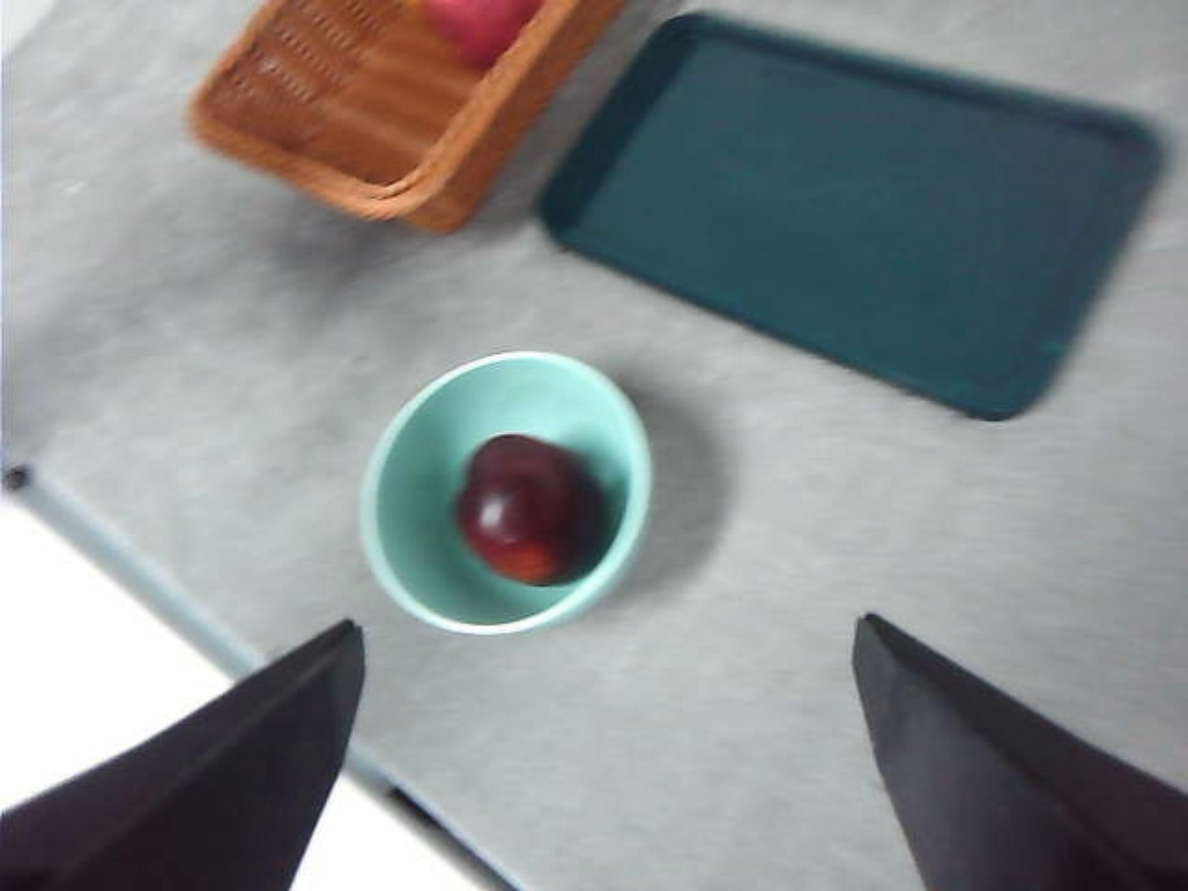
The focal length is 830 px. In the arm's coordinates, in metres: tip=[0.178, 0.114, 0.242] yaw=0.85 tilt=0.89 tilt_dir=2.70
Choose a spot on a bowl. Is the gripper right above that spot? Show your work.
Bowl: at (400, 522)
Where the gripper would land: (799, 782)
Error right in the image: about -0.150 m
Error up in the image: about 0.100 m
Image right, in the arm's axes = (cos(yaw), sin(yaw)) = (cos(0.85), sin(0.85)) = (0.660, 0.751)
Image up, in the arm's axes = (-sin(yaw), cos(yaw)) = (-0.751, 0.660)
Move = error right * image right + error up * image up = -0.150 * (0.660, 0.751) + 0.100 * (-0.751, 0.660) = (-0.174, -0.047) m
New position = tip + move = (0.178, 0.114) + (-0.174, -0.047) = (0.004, 0.067) m
Length of the move = sqrt((-0.174)^2 + (-0.047)^2) = 0.180 m
Lined up (within 0.02 m)? 0.180 >= 0.02, so no
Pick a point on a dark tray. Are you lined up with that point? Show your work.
Dark tray: at (873, 205)
Where the gripper would land: (799, 782)
Error right in the image: about 0.060 m
Error up in the image: about 0.251 m
Image right, in the arm's axes = (cos(yaw), sin(yaw)) = (cos(0.85), sin(0.85)) = (0.660, 0.751)
Image up, in the arm's axes = (-sin(yaw), cos(yaw)) = (-0.751, 0.660)
Move = error right * image right + error up * image up = 0.060 * (0.660, 0.751) + 0.251 * (-0.751, 0.660) = (-0.149, 0.211) m
New position = tip + move = (0.178, 0.114) + (-0.149, 0.211) = (0.029, 0.325) m
Length of the move = sqrt((-0.149)^2 + 0.211^2) = 0.258 m
Lined up (within 0.02 m)? 0.258 >= 0.02, so no
